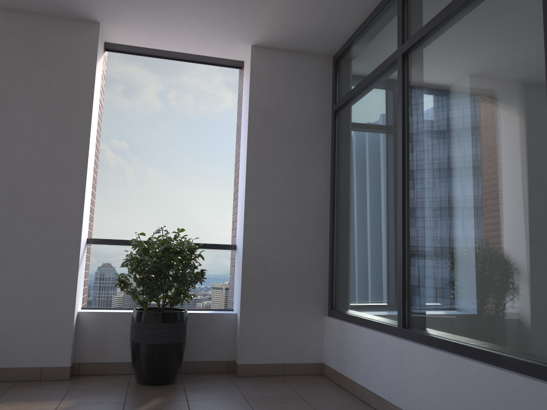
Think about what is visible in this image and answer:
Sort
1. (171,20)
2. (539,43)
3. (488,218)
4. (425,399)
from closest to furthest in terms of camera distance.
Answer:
(539,43) < (488,218) < (425,399) < (171,20)

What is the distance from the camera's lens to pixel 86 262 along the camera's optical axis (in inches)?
160

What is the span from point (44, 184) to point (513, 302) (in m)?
3.36

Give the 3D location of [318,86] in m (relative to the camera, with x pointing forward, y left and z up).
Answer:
(4.41, -0.42, 1.11)

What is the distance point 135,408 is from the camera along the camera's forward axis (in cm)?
297

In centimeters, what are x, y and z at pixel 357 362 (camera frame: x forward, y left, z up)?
(344, -61, -114)

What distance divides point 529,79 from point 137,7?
293 cm

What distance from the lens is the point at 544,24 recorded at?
1977 mm

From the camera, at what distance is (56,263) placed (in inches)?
145

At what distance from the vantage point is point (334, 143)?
170 inches

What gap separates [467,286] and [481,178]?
1.80 feet

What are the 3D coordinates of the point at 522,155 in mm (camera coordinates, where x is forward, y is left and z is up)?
(2080, -1094, 219)

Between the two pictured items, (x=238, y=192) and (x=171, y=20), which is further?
(x=238, y=192)

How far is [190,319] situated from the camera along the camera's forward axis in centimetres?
403

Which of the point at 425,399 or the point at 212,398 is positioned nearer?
the point at 425,399

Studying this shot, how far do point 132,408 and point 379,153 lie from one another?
239 centimetres

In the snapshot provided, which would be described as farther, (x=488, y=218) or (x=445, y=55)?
(x=445, y=55)

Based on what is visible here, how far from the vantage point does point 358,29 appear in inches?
155

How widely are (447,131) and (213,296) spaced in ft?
8.40

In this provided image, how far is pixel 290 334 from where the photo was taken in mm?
4074

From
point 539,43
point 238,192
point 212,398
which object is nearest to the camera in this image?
point 539,43

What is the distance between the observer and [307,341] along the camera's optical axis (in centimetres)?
410

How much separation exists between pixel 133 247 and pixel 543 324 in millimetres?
2950
